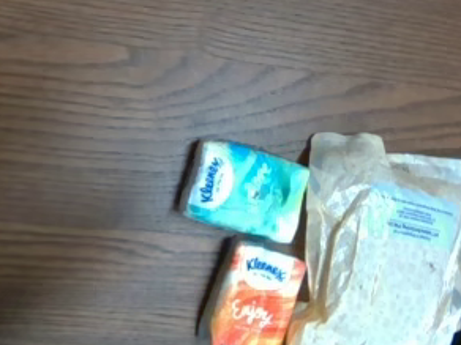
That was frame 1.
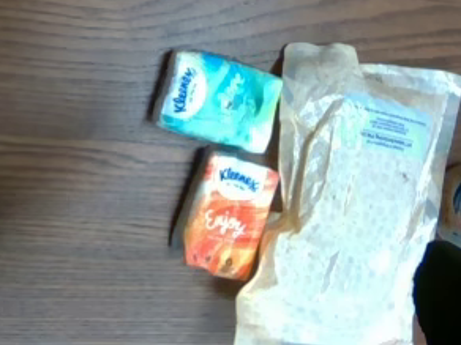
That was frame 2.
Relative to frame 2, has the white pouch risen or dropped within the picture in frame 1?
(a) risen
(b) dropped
b
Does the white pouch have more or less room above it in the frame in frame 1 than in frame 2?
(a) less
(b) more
b
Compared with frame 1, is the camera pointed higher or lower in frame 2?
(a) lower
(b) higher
a
